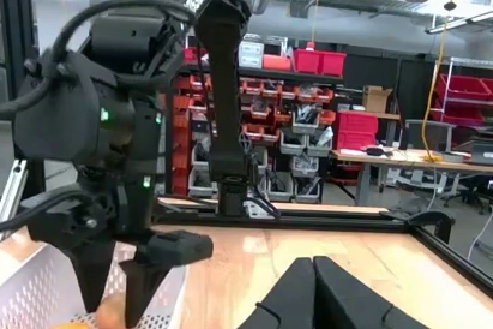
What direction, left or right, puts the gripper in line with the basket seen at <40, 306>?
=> left
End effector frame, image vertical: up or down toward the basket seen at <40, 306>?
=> down
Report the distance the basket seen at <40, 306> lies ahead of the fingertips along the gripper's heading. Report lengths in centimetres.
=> 21.5 cm
